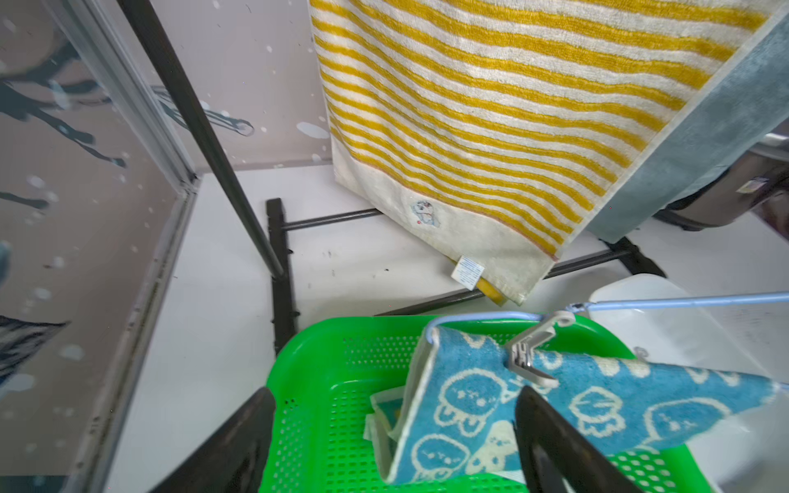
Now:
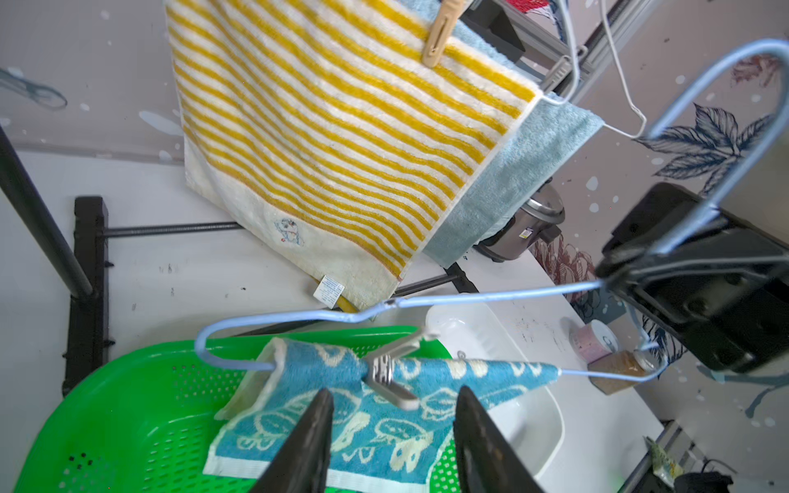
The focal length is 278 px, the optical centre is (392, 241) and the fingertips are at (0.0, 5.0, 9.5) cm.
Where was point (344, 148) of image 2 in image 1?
[485, 112]
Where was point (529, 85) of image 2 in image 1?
out of view
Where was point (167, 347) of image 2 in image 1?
[338, 321]
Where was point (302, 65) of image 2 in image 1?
[437, 28]
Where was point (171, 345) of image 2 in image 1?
[341, 320]
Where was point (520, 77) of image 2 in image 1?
out of view
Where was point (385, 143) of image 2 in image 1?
[539, 94]
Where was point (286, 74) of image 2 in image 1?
[420, 45]
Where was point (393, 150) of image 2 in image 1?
[550, 100]
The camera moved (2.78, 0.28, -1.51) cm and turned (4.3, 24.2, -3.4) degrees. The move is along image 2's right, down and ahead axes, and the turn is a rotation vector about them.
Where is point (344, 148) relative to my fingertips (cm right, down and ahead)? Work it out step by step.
In image 1: (485, 112)
Lens distortion: small
Corrected for the turn = (485, 112) rotated by (-4.3, -24.2, 3.4) degrees = (370, 144)
Parallax in x = 370 - 344 = 26 px
Pixels from centre = 370 - 392 = -22 px
Depth = (focal length · move right - pixels from centre · move ahead) / parallax = (278 · 2.78 - (-22) · (-1.51)) / 26 = (772.84 - 33.22) / 26 = 739.62 / 26 = 28.4 cm
Right of the camera ≈ -5.0 cm
Down from the camera ≈ -8.9 cm
Offset = (right, down, depth) - fingertips = (-5.0, -8.9, 28.4) - (0.0, 5.0, 9.5) = (-5.0, -13.9, 18.9) cm
Between the fingers? no
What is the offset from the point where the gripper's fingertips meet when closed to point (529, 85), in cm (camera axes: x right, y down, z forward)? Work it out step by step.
In image 1: out of view, so can't triangulate
Depth ≈ 22.6 cm
Right of the camera ≈ 11.1 cm
Down from the camera ≈ -11.9 cm
Offset = (right, down, depth) - fingertips = (11.1, -11.9, 22.6) - (0.0, 5.0, 9.5) = (11.1, -16.9, 13.1) cm
Between the fingers? no
